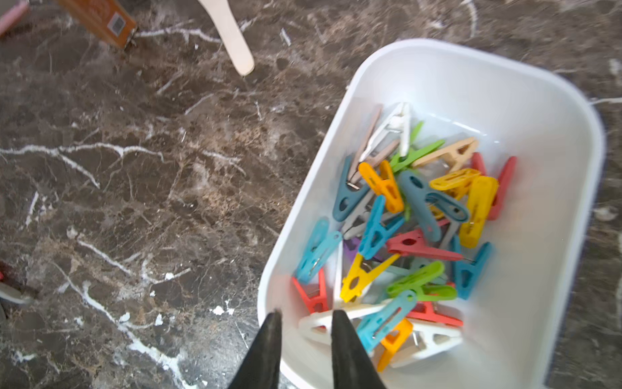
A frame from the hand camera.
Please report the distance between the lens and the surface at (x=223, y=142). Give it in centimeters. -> It's roughly 25.6 centimeters from the lens.
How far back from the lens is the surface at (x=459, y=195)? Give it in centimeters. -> I'd estimate 19.2 centimeters.
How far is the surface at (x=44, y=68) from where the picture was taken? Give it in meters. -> That's 0.319 meters.
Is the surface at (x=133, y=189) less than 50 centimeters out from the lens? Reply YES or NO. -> YES
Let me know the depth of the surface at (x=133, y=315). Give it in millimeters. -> 225 millimeters.
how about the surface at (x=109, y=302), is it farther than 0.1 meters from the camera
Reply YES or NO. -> YES
